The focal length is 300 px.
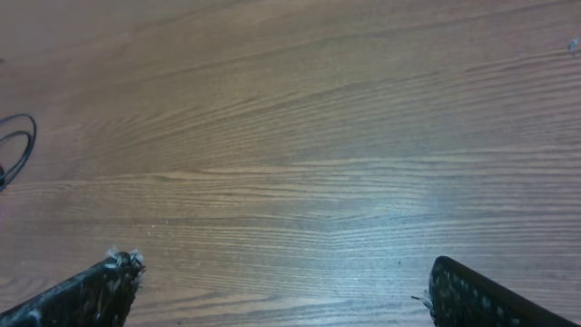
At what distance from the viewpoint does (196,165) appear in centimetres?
44.3

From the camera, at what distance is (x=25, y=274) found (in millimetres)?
454

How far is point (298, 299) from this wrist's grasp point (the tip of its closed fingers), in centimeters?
25.4

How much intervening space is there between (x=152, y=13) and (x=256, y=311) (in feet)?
2.092

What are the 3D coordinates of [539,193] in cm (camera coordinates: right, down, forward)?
(25.3, 3.1, 29.4)

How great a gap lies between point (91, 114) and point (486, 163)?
0.669 metres

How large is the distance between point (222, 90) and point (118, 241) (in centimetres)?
28.2

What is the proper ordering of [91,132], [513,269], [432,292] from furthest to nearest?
[91,132] → [513,269] → [432,292]

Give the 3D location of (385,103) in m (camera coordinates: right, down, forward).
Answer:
(0.129, -0.078, 0.390)

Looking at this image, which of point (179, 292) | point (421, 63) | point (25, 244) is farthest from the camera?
point (25, 244)

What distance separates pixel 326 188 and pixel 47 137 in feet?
1.930

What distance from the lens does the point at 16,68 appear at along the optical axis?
76.9 centimetres

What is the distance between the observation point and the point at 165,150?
476mm

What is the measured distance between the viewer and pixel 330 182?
0.367 metres

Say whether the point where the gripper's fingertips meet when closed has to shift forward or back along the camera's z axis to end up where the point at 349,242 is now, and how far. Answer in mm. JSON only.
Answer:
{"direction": "forward", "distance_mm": 235}

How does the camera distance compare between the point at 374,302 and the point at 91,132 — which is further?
the point at 91,132

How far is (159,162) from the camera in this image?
0.469 meters

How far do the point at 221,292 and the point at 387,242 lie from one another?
7.93 inches

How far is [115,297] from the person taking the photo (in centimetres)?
8.0

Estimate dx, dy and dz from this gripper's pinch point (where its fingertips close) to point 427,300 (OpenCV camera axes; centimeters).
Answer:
(13.5, 10.0, 18.9)

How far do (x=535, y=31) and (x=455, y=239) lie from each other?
0.955 ft

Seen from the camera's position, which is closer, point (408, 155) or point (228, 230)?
point (408, 155)

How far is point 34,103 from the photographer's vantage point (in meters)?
0.666

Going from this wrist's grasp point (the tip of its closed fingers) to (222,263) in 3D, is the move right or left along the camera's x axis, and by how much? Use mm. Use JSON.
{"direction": "left", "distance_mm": 81}

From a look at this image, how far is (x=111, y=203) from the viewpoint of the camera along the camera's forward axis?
1.515 ft

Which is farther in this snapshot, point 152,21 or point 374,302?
point 152,21

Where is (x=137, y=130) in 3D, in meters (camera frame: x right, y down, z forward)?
(-0.266, -0.056, 0.518)
